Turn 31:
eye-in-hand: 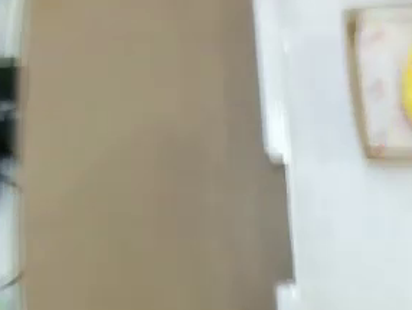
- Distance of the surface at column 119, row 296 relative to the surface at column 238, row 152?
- 16.2 centimeters
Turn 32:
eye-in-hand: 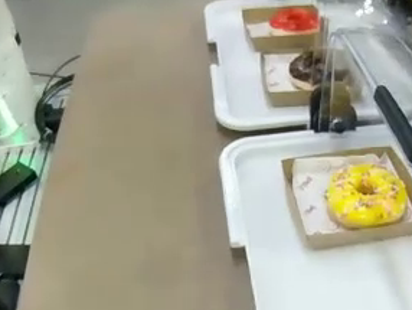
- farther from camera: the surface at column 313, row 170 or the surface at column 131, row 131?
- The surface at column 131, row 131
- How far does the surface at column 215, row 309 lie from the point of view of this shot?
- 50.9 centimeters
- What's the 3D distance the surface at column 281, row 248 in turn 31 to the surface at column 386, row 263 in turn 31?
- 8.7 centimeters
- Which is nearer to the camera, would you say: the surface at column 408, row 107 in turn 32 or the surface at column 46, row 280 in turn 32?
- The surface at column 408, row 107 in turn 32
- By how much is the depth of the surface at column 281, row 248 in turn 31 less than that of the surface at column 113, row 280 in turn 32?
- 13.1 centimeters
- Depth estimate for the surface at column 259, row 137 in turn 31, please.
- 44.5 centimeters
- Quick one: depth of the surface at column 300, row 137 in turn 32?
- 67.2 centimeters
